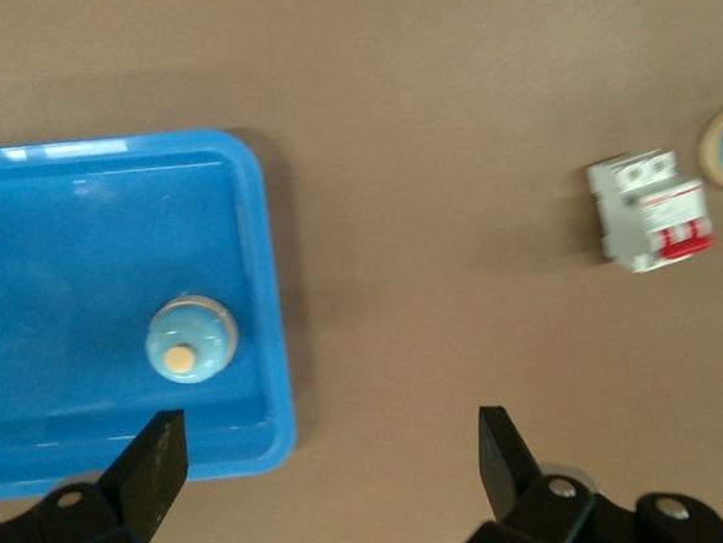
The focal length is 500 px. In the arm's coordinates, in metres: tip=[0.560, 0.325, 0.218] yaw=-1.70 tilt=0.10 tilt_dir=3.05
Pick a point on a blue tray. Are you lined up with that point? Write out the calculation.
Blue tray: pixel (80, 236)
Going straight down, the gripper lands at: (346, 251)
Error right in the image: about -0.196 m
Error up in the image: about 0.016 m
Image right, in the arm's axes = (cos(yaw), sin(yaw)) = (cos(-1.70), sin(-1.70)) = (-0.129, -0.992)
Image up, in the arm's axes = (-sin(yaw), cos(yaw)) = (0.992, -0.129)
Move = error right * image right + error up * image up = -0.196 * (-0.129, -0.992) + 0.016 * (0.992, -0.129) = (0.041, 0.192) m
Goal = tip + move = (0.560, 0.325) + (0.041, 0.192) = (0.601, 0.517) m
Length of the move = sqrt(0.041^2 + 0.192^2) = 0.196 m
Lined up (within 0.02 m)? 0.196 >= 0.02, so no
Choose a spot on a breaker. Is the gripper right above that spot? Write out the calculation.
Breaker: pixel (655, 221)
Going straight down, the gripper lands at: (346, 251)
Error right in the image: about 0.197 m
Error up in the image: about 0.033 m
Image right, in the arm's axes = (cos(yaw), sin(yaw)) = (cos(-1.70), sin(-1.70)) = (-0.129, -0.992)
Image up, in the arm's axes = (-sin(yaw), cos(yaw)) = (0.992, -0.129)
Move = error right * image right + error up * image up = 0.197 * (-0.129, -0.992) + 0.033 * (0.992, -0.129) = (0.007, -0.200) m
Goal = tip + move = (0.560, 0.325) + (0.007, -0.200) = (0.567, 0.125) m
Length of the move = sqrt(0.007^2 + (-0.200)^2) = 0.200 m
Lined up (within 0.02 m)? 0.200 >= 0.02, so no
